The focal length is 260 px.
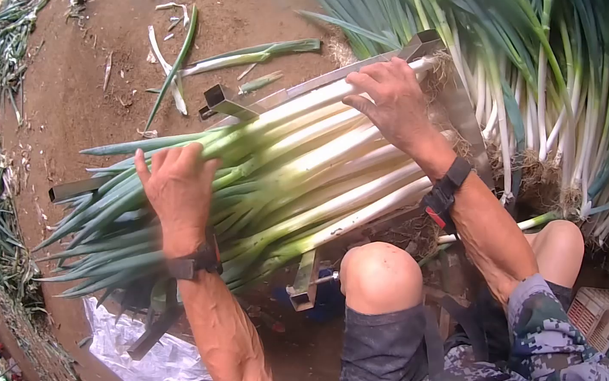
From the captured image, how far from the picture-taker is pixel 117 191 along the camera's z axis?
0.381 meters

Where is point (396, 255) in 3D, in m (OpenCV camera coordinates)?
(0.113, 0.077, 0.301)

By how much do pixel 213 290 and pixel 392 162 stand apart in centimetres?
37.8

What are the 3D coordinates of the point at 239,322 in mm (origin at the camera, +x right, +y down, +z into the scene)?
(-77, 158, 283)

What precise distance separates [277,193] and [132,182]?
26.1cm

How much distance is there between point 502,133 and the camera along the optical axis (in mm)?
499

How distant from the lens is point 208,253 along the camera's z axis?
0.947ft

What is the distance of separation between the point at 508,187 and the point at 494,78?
0.270 meters

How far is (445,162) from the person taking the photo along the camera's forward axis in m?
0.294

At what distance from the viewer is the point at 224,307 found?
28.0 cm

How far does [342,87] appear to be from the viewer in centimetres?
44.0

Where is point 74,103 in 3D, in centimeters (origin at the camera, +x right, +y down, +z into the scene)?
(-93.3, -38.2, 73.0)

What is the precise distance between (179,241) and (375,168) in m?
0.354

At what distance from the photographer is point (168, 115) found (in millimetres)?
735

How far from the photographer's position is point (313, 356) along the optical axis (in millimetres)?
802

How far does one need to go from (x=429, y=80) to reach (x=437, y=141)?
173 millimetres

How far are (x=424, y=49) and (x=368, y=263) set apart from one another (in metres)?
0.361

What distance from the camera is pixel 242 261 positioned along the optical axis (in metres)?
0.430
